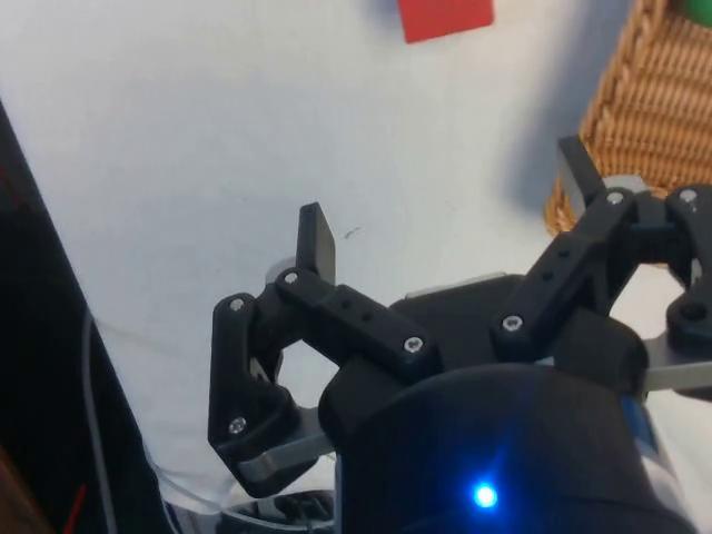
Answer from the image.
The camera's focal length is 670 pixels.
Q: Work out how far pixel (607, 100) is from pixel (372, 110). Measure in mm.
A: 151
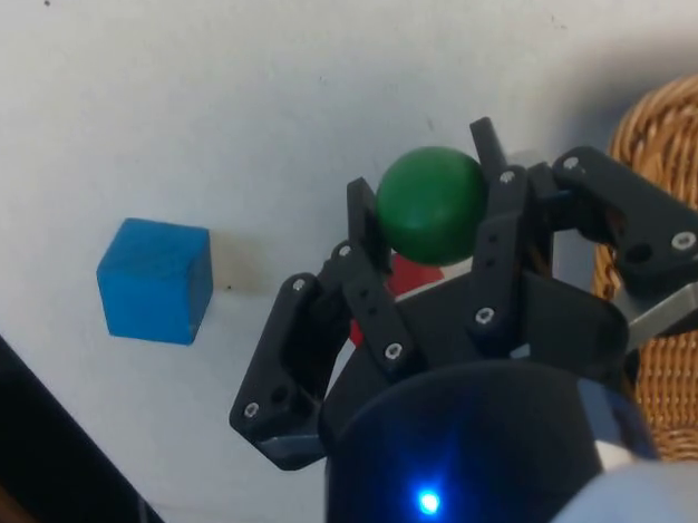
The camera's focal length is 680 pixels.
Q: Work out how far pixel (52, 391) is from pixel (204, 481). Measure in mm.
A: 147
